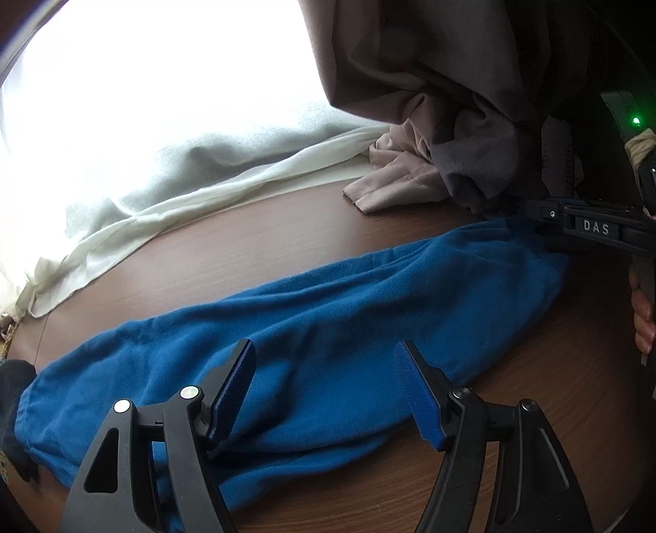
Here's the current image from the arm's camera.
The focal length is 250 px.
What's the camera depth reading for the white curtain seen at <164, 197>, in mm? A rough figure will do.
335
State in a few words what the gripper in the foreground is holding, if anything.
Nothing, its jaws are open
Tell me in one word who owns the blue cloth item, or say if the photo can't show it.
Unknown
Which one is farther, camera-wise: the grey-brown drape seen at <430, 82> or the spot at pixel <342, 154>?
spot at pixel <342, 154>
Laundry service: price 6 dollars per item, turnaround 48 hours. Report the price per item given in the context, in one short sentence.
The price is 6 dollars per item.
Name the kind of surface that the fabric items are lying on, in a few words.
A brown wood-grain surface
